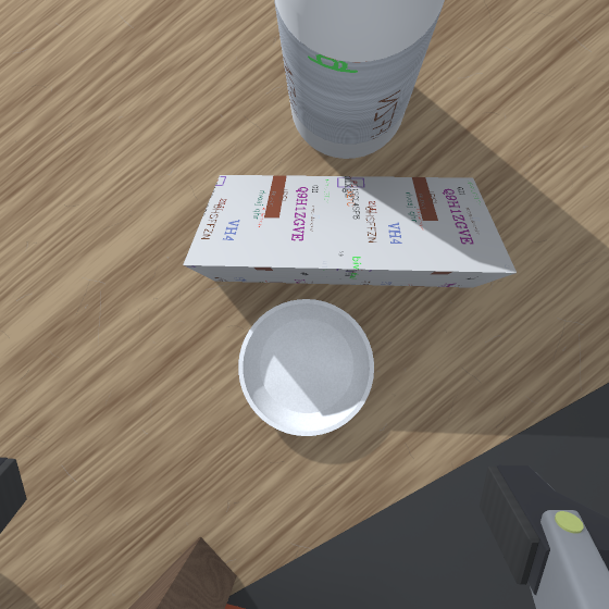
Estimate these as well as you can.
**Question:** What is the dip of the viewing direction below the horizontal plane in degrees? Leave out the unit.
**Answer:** 85

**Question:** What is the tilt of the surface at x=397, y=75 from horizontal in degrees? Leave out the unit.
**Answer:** 90

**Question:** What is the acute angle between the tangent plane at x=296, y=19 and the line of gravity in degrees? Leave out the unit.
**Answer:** 0

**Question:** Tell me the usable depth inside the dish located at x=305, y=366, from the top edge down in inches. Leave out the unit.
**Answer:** 0.3

